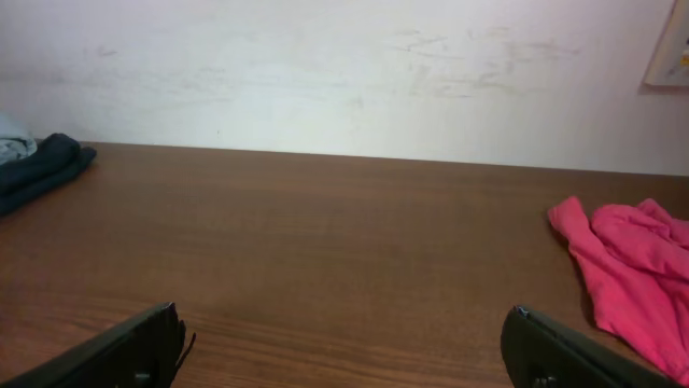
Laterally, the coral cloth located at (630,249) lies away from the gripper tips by 11.8 inches to the right.
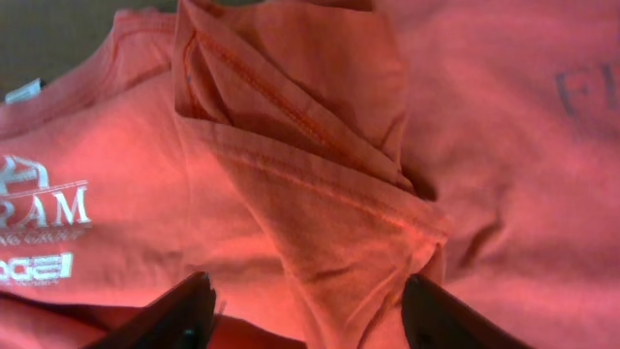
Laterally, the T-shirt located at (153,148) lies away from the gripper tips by 3.7 inches to the left.
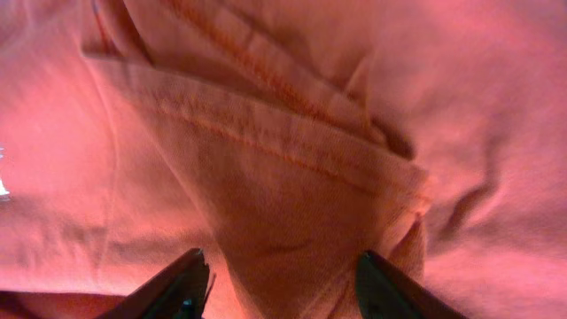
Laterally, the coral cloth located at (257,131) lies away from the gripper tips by 0.4 inches to the left.
